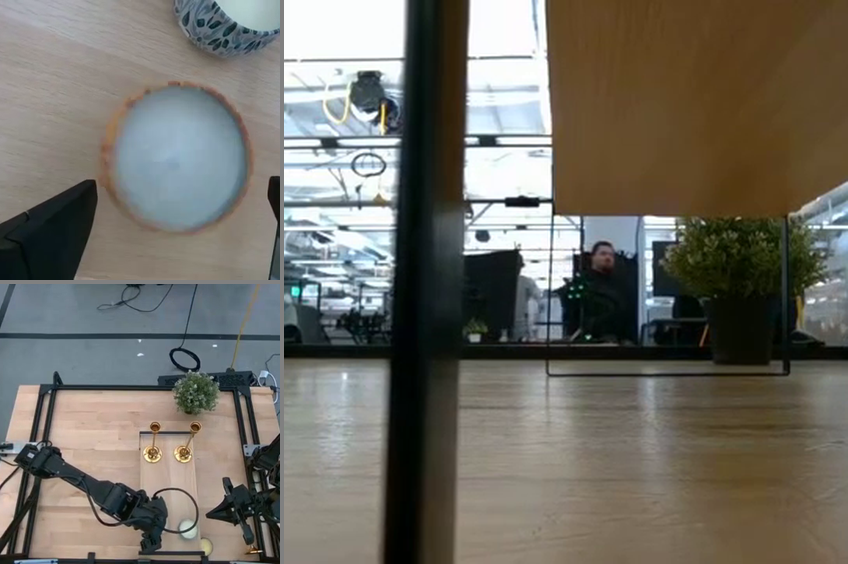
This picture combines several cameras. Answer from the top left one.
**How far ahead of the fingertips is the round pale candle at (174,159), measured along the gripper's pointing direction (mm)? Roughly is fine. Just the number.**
22

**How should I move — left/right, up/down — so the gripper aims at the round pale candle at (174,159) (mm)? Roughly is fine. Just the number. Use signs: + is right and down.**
(-1, -3)

